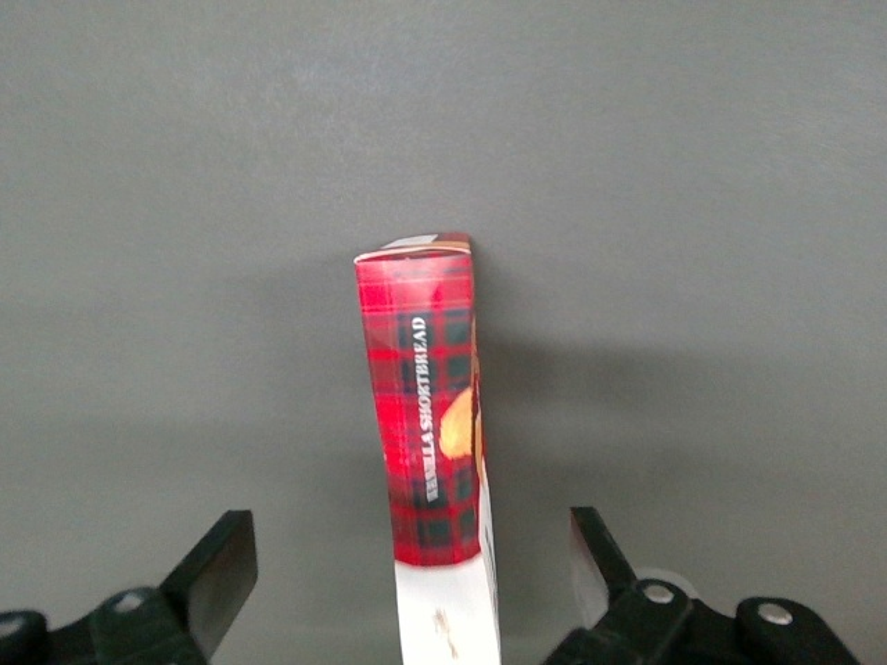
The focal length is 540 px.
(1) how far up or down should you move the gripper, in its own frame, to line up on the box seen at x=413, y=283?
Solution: up by 2.6 in
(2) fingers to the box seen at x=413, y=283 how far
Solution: 3.0 in
